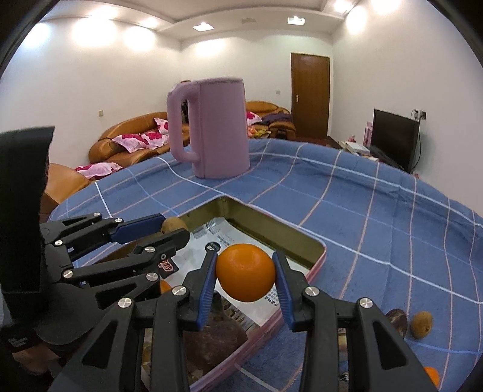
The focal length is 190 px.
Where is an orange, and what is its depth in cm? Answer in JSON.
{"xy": [245, 273], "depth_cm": 9.7}
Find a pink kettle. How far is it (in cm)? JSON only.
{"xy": [215, 126], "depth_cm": 33.9}
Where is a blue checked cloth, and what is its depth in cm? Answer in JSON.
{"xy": [377, 229], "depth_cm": 23.1}
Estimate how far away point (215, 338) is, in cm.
9.1
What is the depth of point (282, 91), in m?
3.476
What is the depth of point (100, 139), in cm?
187.1
